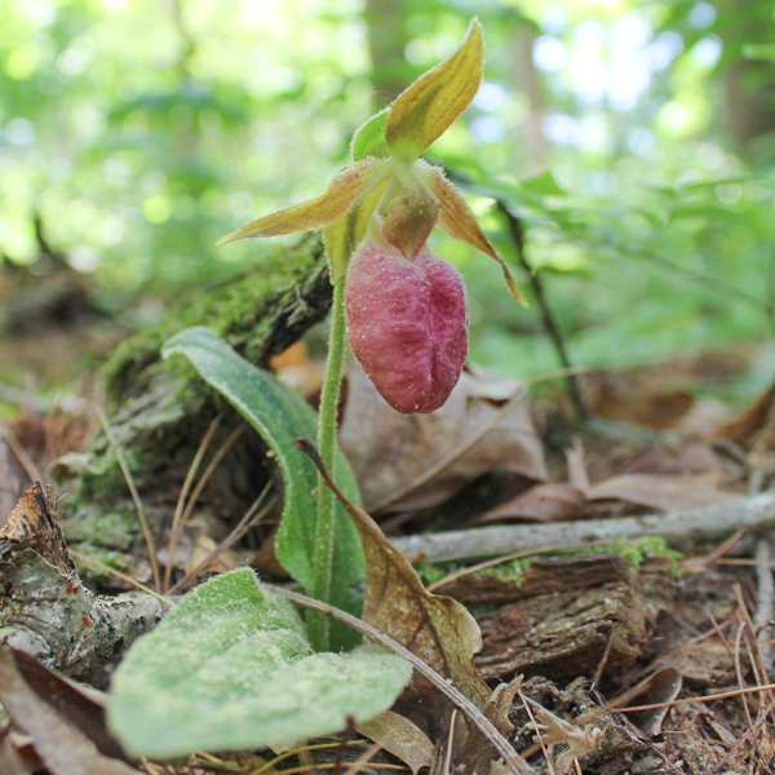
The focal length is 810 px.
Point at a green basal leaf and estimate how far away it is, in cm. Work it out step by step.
Position in the image: (291, 461)
Opposite edges: (203, 327), (355, 642)
Size in pixels = √((355 - 203)² + (642 - 327)²) = 350 px
Actual size ≈ 16.5 cm
Distance = focal length × actual size / size in pixels = 810 × 16.5 / 350 = 38.2 cm
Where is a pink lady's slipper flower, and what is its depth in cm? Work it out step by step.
Position in the image: (395, 237)
Opposite edges: (395, 407), (473, 23)
Size in pixels = √((473 - 395)² + (407 - 23)²) = 392 px
Actual size ≈ 15.2 cm
Distance = focal length × actual size / size in pixels = 810 × 15.2 / 392 = 31.4 cm
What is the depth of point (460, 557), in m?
0.403
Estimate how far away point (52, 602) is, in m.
0.291
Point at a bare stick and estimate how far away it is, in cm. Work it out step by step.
Position in the image: (421, 669)
Opposite edges: (264, 584), (532, 770)
Size in pixels = √((532 - 264)² + (770 - 584)²) = 326 px
Actual size ≈ 12.2 cm
Distance = focal length × actual size / size in pixels = 810 × 12.2 / 326 = 30.3 cm
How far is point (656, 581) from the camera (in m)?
0.390
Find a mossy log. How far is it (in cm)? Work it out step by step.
Position in the image: (186, 412)
Opposite edges: (80, 570), (308, 237)
Size in pixels = √((308 - 80)² + (570 - 237)²) = 404 px
Actual size ≈ 21.8 cm
Distance = focal length × actual size / size in pixels = 810 × 21.8 / 404 = 43.7 cm
